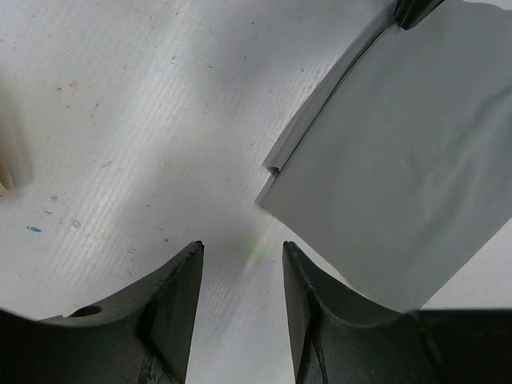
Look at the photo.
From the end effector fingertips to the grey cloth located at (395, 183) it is 108 mm.
